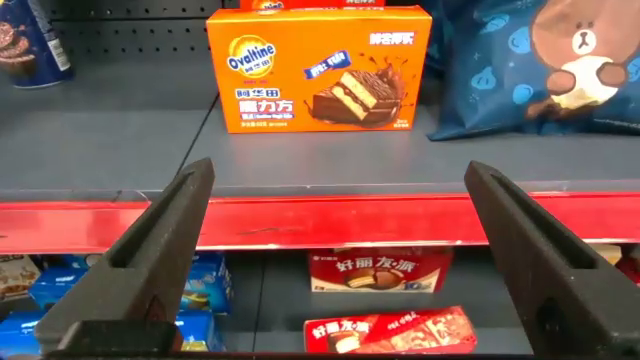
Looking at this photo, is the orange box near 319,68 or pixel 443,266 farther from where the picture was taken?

The farther one is pixel 443,266.

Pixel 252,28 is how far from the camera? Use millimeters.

260 mm or so.

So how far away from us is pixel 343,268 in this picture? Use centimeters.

Estimated at 61.0 cm.

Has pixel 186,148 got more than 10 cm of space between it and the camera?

yes

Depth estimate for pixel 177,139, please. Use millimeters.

I'd say 305 mm.

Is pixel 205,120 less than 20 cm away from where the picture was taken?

no

